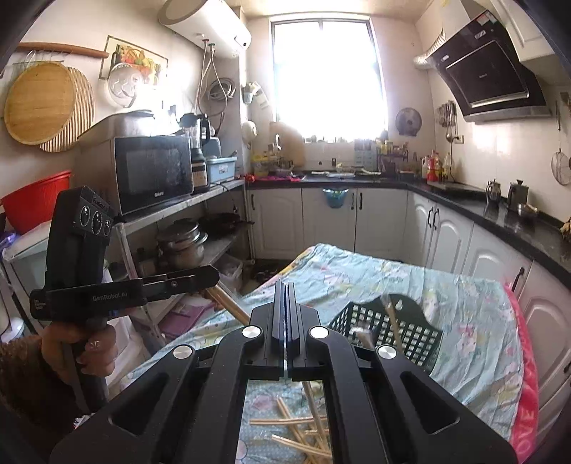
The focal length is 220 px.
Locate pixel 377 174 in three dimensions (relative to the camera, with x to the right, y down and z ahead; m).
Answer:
(0.837, -0.534, 1.786)

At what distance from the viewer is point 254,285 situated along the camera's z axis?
1618 mm

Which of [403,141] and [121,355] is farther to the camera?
[403,141]

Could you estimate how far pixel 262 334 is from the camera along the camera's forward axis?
0.078 meters

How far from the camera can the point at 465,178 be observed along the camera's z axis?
51.36 inches

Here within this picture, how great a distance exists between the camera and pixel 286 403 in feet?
0.924

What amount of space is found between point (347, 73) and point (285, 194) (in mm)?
1513

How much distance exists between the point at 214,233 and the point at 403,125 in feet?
6.548

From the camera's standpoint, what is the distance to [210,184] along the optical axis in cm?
124.7

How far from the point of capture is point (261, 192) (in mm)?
1662

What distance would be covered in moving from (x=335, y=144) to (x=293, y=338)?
2167mm

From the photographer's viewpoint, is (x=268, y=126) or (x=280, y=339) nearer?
(x=280, y=339)

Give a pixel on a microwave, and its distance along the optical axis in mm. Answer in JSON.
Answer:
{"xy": [153, 171], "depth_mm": 684}

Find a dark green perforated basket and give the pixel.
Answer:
(388, 329)

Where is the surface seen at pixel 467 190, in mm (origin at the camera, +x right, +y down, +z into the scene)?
(1099, -261, 946)

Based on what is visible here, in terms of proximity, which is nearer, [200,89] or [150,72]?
[150,72]

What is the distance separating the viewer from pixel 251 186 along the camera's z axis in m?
1.652

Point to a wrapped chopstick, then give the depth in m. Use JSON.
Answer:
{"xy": [227, 303], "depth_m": 0.185}

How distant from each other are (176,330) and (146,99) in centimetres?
120.8

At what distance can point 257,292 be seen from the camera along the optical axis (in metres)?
0.604
